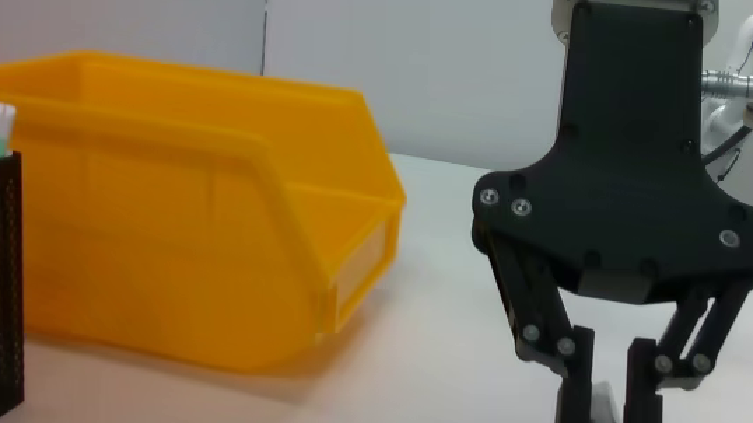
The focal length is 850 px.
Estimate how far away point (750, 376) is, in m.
0.46
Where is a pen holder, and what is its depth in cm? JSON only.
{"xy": [2, 174], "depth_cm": 33.5}
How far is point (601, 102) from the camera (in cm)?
27.3
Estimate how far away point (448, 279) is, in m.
0.55
